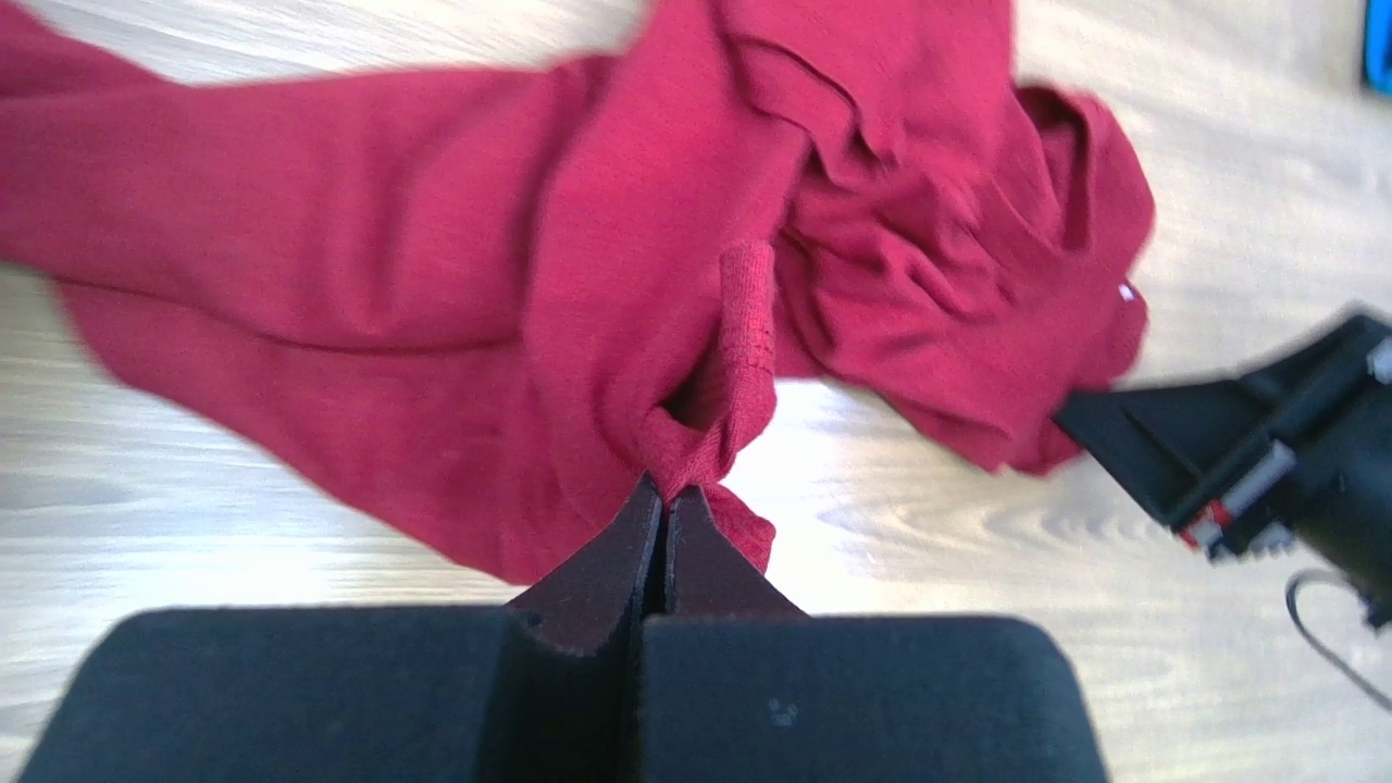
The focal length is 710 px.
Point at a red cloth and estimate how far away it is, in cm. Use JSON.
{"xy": [461, 275], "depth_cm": 23.0}
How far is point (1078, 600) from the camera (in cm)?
35.9
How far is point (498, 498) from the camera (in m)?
0.25
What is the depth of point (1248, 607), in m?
0.40
